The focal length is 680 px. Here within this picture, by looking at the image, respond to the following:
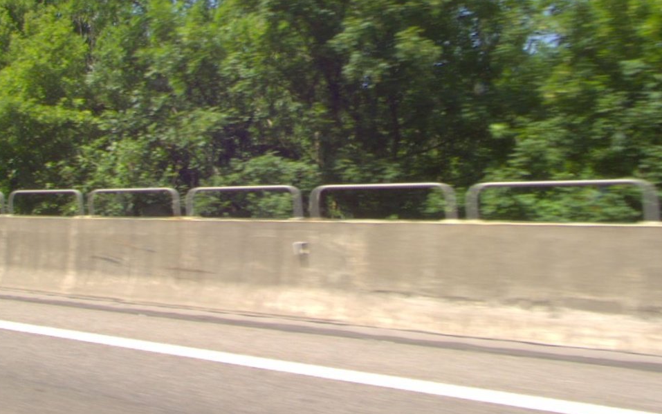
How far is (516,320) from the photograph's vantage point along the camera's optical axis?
7246 millimetres

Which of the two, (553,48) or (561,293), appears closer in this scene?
(561,293)

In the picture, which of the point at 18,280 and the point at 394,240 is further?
the point at 18,280

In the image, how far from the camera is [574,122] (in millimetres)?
13044

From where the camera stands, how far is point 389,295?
7.86 meters

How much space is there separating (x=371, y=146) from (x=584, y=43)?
472 cm

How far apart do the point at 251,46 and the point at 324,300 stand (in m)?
9.98

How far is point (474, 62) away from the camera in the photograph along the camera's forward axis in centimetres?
1482

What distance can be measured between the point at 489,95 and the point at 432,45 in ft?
4.70

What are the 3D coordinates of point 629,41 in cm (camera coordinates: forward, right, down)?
(1231, 493, -269)

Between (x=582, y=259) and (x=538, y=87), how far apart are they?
6426 mm

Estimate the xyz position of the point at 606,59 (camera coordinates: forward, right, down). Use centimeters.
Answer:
(1144, 424, -224)

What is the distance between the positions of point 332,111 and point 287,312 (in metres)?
7.59

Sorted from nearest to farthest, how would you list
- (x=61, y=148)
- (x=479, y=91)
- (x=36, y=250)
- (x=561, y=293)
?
(x=561, y=293) → (x=36, y=250) → (x=479, y=91) → (x=61, y=148)

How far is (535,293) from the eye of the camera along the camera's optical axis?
725 cm

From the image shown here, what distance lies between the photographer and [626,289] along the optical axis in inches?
274

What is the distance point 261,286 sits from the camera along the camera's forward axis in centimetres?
852

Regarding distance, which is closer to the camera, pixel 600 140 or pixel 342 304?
pixel 342 304

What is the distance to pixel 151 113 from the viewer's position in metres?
17.8

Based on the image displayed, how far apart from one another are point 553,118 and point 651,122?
5.34 feet

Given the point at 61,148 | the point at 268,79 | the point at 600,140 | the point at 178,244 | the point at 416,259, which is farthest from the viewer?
the point at 61,148

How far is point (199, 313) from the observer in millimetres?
8575

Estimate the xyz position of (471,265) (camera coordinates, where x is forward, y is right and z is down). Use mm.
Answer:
(7544, 1450, 589)
